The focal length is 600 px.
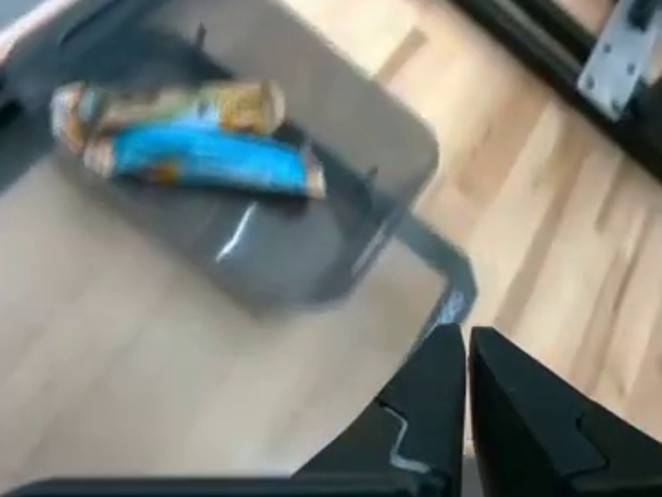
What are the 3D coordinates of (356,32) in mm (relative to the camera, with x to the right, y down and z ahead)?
(21, -168, 461)

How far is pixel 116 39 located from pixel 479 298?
284 mm

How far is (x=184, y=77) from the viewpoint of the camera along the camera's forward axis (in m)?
0.392

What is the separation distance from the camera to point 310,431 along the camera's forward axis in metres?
0.356

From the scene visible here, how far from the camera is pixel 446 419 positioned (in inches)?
2.71

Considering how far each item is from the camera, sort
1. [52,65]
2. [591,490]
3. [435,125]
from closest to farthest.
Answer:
[591,490]
[52,65]
[435,125]

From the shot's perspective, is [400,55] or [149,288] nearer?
[149,288]

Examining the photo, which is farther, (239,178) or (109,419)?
(239,178)

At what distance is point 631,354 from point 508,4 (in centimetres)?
32.1

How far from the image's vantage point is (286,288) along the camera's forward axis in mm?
378

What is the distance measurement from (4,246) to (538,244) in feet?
1.157

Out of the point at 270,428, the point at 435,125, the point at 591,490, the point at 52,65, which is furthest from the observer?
the point at 435,125

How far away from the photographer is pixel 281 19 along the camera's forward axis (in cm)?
35.6

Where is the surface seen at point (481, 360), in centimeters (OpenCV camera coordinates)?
(2.3, 1.7, 8.8)

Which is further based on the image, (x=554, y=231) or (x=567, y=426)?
(x=554, y=231)

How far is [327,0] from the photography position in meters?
0.462

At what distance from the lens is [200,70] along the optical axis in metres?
0.395

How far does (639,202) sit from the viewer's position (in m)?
0.501

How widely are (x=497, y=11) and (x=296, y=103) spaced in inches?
9.09

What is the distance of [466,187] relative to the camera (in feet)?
1.466

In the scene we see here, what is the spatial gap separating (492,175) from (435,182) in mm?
53

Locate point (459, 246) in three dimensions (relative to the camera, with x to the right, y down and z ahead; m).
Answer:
(0.095, -0.001, 0.429)

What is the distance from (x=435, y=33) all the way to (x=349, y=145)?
16.6 centimetres
